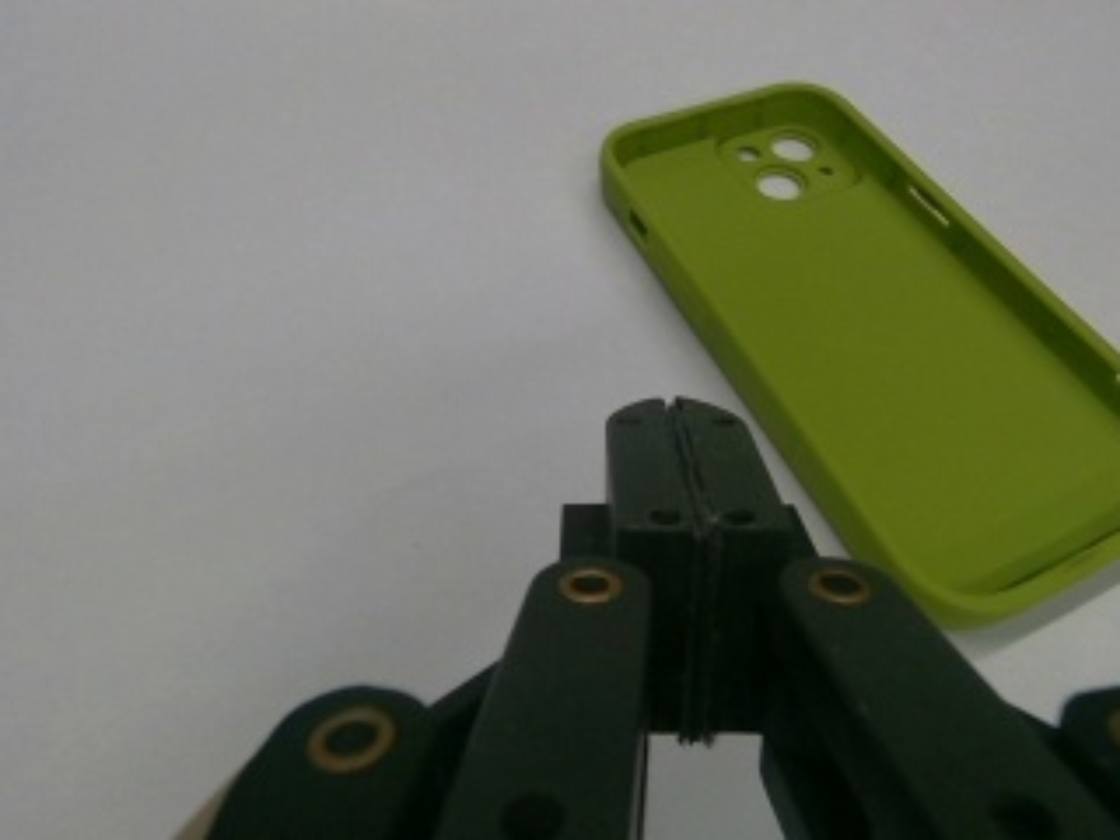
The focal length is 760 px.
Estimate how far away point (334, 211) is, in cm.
20.6
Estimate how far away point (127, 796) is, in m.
0.12
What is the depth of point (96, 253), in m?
0.20
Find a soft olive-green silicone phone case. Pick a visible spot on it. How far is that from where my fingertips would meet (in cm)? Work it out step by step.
Where the fingertips would meet: pixel (662, 463), depth ≈ 11.2 cm
Soft olive-green silicone phone case: pixel (995, 456), depth ≈ 16.1 cm
Ahead = object depth − fingertip depth = 16.1 − 11.2 = 4.9 cm
Right of the fingertips ≈ 7.6 cm
Down from the fingertips ≈ 0.2 cm
Distance = √(ahead² + right² + down²) = √(4.9² + 7.6² + 0.2²) = 9.0 cm
